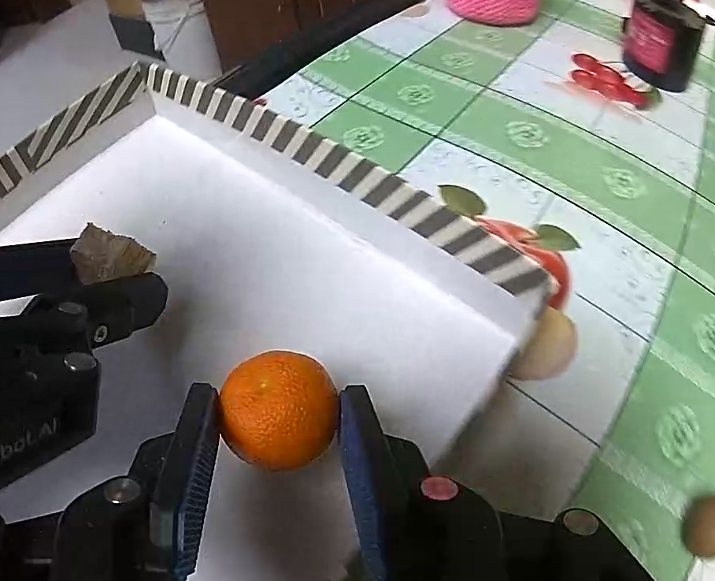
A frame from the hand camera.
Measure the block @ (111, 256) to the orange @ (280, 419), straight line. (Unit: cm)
8.3 centimeters

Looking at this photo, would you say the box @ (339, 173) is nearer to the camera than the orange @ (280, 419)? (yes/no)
no

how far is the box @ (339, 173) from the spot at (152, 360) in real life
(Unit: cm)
9.9 centimeters

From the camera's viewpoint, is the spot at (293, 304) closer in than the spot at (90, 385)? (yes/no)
no

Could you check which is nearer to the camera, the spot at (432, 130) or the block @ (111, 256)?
the block @ (111, 256)

